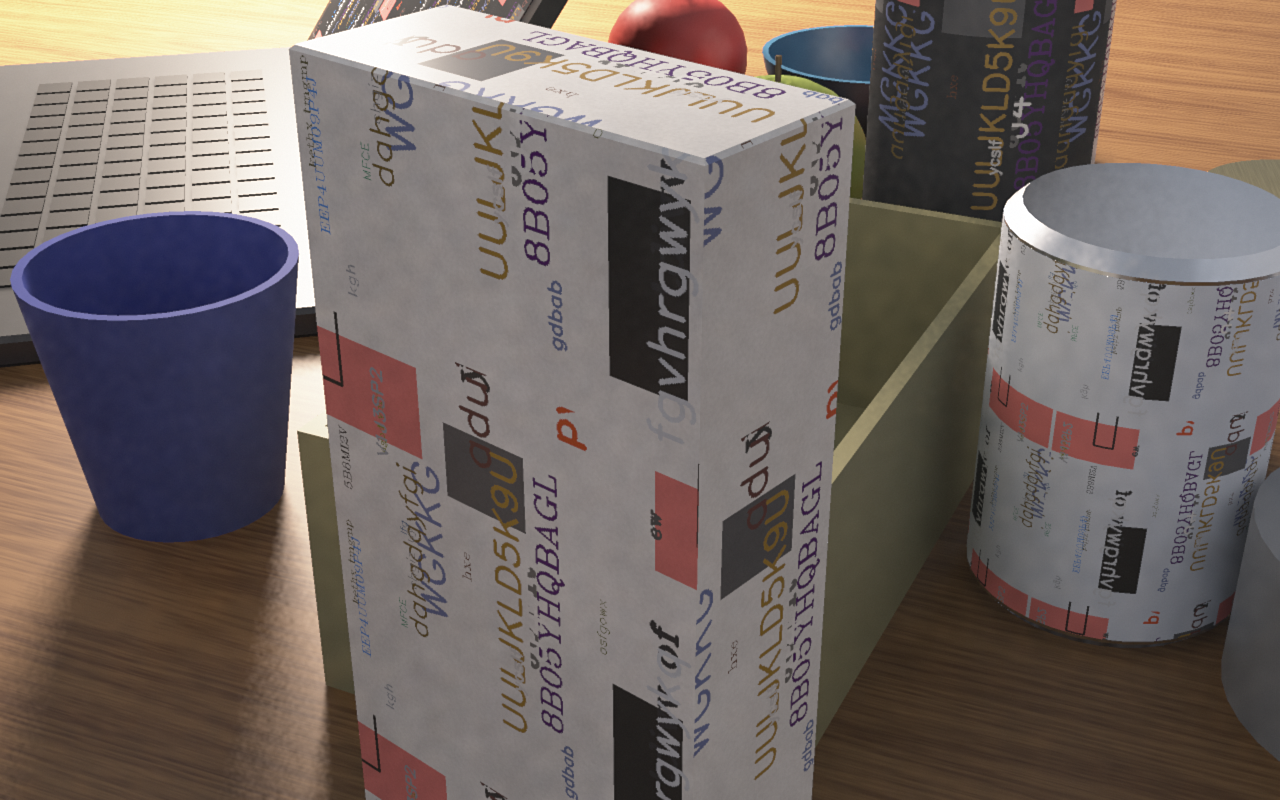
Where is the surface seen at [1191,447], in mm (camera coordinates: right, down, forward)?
(133, 11, 392)

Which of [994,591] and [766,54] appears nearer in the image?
[994,591]

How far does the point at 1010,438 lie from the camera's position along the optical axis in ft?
1.362

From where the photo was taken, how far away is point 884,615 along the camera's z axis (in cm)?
42.8

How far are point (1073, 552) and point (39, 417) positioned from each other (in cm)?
33.5

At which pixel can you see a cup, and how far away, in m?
(171, 379), 0.437 m

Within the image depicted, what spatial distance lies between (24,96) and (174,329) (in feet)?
1.459

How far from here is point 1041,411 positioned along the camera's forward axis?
403 millimetres

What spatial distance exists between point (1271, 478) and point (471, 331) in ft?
0.754

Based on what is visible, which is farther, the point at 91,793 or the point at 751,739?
the point at 91,793

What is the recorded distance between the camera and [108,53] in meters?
0.922

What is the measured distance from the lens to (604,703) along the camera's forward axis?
11.46 inches

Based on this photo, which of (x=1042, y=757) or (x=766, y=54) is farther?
(x=766, y=54)

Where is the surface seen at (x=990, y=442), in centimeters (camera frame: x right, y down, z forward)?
(9.2, 1.1, 42.6)

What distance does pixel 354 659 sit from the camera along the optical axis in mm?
344

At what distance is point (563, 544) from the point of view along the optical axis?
0.926ft

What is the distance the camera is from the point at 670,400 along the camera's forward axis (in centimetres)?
25.2

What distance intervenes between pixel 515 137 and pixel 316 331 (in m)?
0.350
